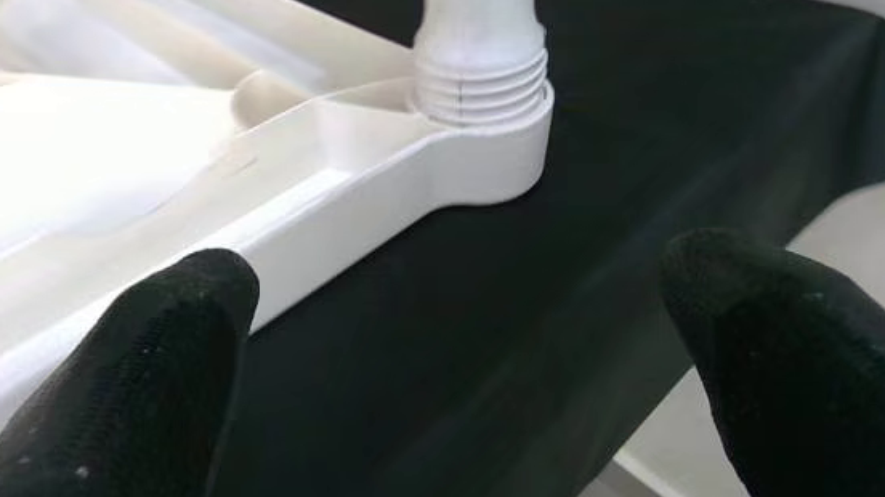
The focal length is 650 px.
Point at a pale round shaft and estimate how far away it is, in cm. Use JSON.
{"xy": [480, 48], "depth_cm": 21.3}
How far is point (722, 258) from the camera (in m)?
0.089
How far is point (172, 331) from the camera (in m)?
0.071
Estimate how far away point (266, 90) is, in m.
0.272
